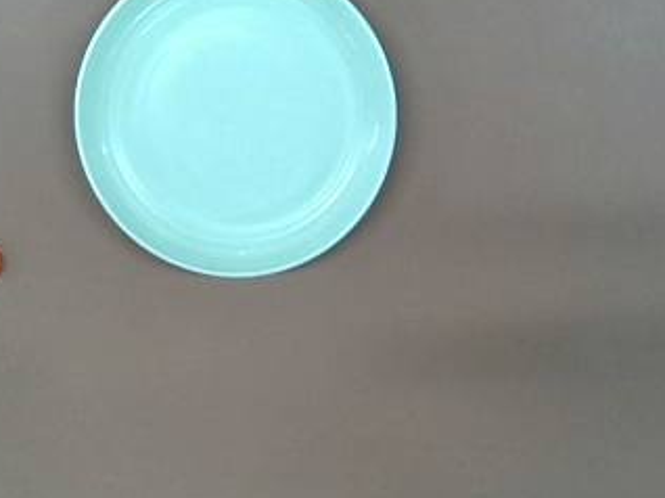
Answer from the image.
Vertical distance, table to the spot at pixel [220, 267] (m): 0.019
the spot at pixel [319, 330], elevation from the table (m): 0.000
